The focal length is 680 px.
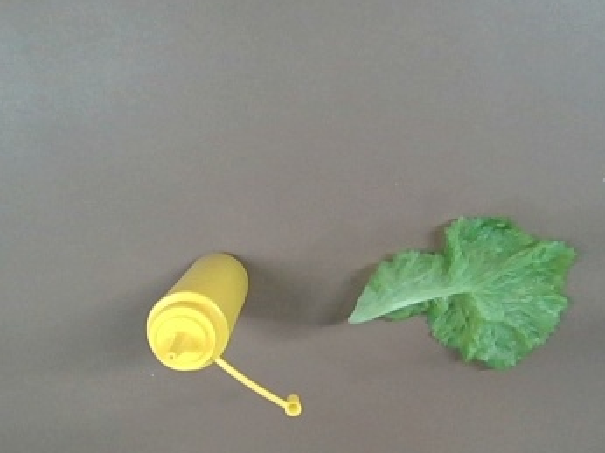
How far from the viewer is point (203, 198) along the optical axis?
0.516 metres

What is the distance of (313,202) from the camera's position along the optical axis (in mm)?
516

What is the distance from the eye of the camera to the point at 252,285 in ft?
1.725

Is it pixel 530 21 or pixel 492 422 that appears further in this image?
pixel 492 422

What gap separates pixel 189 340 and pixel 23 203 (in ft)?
0.723

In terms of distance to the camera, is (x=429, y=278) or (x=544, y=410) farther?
(x=544, y=410)

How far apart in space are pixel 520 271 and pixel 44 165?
36.3 centimetres

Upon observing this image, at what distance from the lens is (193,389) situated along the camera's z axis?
1.768 feet

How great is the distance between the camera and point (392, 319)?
0.529 m

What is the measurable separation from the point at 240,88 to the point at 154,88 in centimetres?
6.2

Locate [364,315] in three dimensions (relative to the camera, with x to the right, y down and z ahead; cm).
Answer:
(4.6, 6.6, 49.4)

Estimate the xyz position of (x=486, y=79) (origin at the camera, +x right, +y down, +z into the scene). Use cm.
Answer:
(13.4, -10.5, 50.2)

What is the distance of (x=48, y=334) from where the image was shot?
532mm

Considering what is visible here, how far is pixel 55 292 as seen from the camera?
52.7cm

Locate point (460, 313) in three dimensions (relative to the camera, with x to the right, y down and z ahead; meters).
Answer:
(0.123, 0.068, 0.520)

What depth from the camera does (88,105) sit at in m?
0.505

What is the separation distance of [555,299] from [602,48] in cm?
18.6

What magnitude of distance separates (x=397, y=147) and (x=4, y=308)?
329mm

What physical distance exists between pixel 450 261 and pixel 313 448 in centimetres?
19.2

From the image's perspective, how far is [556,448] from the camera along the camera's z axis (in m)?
0.546
